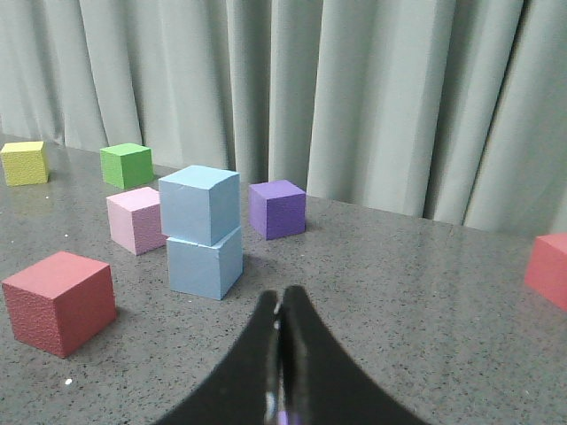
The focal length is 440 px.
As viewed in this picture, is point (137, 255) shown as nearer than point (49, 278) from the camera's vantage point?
No

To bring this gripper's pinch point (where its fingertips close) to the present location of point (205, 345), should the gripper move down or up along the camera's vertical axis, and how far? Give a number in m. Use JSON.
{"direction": "down", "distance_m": 0.096}

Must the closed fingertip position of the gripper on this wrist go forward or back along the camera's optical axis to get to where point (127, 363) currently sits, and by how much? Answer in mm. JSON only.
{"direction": "forward", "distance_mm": 251}

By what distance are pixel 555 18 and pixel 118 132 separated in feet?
2.492

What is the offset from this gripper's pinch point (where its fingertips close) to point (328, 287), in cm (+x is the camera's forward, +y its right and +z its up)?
(36.5, 4.9, -6.2)

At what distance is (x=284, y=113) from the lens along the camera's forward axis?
0.734m

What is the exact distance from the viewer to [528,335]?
41.6 centimetres

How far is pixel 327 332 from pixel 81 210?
2.137 ft

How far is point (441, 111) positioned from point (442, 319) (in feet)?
1.097

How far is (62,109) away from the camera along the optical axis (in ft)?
3.218

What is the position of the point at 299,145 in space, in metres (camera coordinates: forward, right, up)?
(0.766, 0.033, 0.099)

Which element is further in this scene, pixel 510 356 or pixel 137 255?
pixel 137 255

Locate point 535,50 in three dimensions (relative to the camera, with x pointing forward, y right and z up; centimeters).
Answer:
(54.5, 31.5, 18.9)

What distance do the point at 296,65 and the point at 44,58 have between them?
0.591 metres

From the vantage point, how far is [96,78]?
861 mm

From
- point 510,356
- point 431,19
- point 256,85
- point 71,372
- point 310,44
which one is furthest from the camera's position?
point 256,85

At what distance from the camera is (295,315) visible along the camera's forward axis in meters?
0.095

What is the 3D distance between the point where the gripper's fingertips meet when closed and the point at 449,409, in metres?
0.278

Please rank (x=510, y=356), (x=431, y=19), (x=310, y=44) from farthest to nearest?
(x=310, y=44) > (x=431, y=19) > (x=510, y=356)

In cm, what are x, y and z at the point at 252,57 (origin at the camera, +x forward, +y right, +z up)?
(73.1, -4.8, 24.1)

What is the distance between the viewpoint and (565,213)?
0.618 m

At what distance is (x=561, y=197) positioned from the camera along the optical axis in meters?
0.618

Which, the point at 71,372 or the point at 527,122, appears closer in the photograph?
the point at 71,372

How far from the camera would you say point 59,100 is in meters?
0.976

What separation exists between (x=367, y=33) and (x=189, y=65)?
310 millimetres

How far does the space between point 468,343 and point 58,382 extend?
351 millimetres

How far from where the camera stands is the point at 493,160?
608 millimetres
